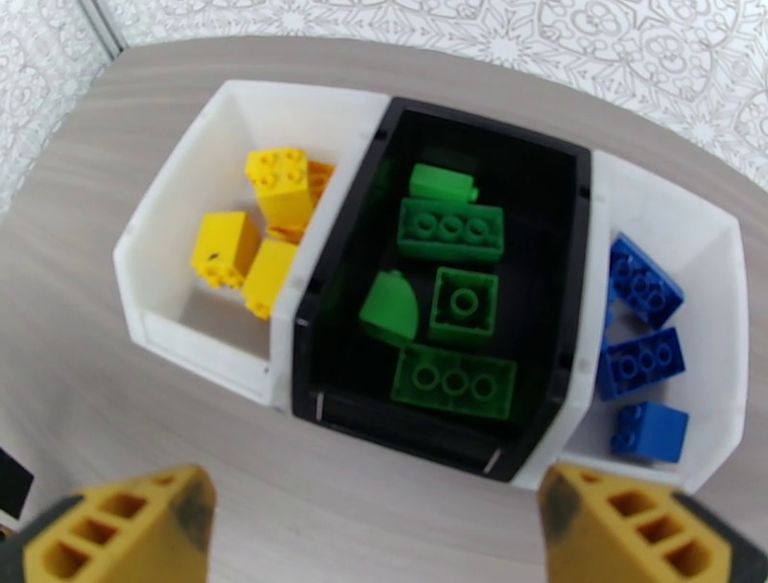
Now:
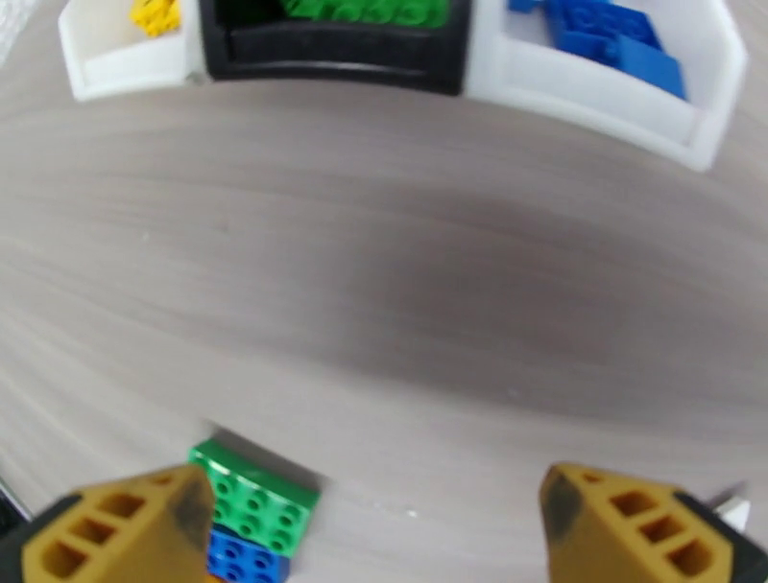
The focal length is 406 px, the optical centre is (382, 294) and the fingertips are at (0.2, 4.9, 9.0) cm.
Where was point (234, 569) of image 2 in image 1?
out of view
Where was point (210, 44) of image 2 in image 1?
[298, 395]
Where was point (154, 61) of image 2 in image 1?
[232, 369]
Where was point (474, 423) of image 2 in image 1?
out of view
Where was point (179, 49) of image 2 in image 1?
[263, 378]
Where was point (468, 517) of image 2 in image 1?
out of view
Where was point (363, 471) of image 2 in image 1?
out of view
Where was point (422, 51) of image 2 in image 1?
[489, 461]
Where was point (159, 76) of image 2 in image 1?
[239, 388]
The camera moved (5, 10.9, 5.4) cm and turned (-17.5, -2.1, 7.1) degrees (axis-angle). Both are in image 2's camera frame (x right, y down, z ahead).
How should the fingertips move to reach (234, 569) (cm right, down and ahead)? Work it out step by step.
Same point in image 1: out of view, so can't triangulate
Depth: about 15.1 cm
Right of the camera: about -7.3 cm
Down from the camera: about 13.5 cm
Offset = (right, down, depth) - fingertips = (-7.3, 13.5, 15.1) - (0.2, 4.9, 9.0) = (-7.5, 8.6, 6.1) cm
Would closing now pinch that exact spot? no
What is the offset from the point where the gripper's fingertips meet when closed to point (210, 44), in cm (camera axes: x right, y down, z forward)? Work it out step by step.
Same point in image 1: (298, 395)
Lens distortion: too large to triangulate
Depth: about 14.4 cm
Right of the camera: about -7.9 cm
Down from the camera: about -11.5 cm
Offset = (right, down, depth) - fingertips = (-7.9, -11.5, 14.4) - (0.2, 4.9, 9.0) = (-8.1, -16.4, 5.4) cm
Would closing now pinch that exact spot? no
